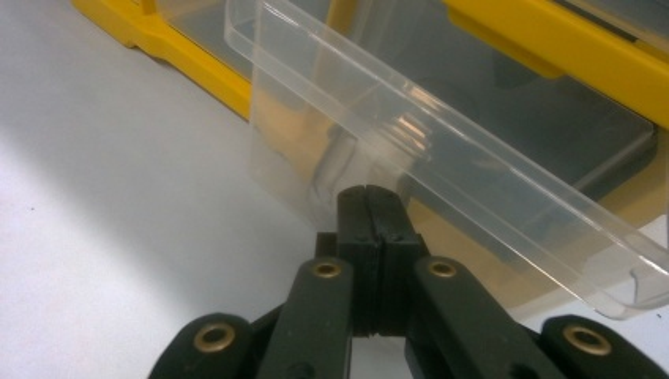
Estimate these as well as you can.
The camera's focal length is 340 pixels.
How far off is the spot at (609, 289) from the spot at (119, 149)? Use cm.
about 19.6 centimetres

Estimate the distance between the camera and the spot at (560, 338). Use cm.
about 5.5 centimetres

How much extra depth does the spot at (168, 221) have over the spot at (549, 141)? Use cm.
about 5.3 centimetres

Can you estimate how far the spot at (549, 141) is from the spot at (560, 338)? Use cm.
about 6.6 centimetres

